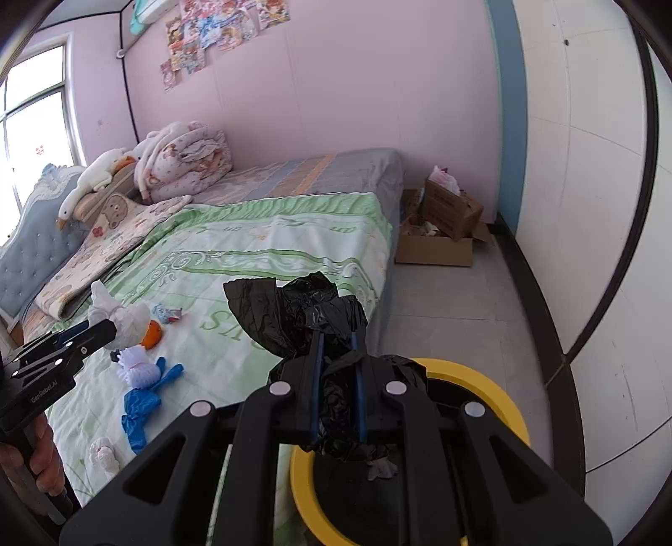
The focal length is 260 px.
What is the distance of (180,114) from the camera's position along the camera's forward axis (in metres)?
1.52

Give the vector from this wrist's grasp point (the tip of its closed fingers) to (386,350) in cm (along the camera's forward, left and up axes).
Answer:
(83.3, -18.8, -26.6)

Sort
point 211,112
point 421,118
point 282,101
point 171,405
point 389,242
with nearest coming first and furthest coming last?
point 171,405, point 389,242, point 421,118, point 282,101, point 211,112

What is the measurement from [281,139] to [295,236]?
1.25 m

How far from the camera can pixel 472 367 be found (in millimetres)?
823

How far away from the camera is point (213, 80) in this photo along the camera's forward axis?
4.282 ft

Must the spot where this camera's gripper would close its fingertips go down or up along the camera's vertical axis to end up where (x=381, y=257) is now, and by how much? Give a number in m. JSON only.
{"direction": "up", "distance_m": 0.074}

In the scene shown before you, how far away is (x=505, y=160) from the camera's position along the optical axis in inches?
44.21

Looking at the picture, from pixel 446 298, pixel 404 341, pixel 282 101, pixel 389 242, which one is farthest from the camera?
pixel 282 101

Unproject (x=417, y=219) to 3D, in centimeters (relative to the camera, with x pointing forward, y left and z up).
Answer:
(143.3, -46.3, 30.8)

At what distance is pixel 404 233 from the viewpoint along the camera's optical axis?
4.628ft

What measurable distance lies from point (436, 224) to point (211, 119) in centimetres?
174.3

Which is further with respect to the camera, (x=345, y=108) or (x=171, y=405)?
(x=345, y=108)

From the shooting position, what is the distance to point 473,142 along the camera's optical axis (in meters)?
1.21

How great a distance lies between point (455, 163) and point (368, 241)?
1130mm

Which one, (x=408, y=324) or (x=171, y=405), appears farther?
(x=408, y=324)

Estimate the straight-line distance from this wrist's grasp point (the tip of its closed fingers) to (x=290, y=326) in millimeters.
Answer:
28

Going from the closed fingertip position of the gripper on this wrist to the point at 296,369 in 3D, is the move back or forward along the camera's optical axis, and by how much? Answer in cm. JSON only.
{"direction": "back", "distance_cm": 4.0}

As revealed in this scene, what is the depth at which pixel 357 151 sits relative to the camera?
1.41 meters

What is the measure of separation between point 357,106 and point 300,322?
1532mm

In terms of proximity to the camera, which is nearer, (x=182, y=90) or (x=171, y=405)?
(x=171, y=405)

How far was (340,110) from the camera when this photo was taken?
1.33m

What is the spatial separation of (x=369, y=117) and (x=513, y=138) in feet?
2.69

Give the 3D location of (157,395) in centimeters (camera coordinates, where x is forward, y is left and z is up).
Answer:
(26.9, 25.7, -17.5)

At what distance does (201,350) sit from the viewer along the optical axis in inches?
14.30

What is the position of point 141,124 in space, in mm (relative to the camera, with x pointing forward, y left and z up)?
(1628, 1906, 1441)

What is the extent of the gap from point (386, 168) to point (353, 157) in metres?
0.35
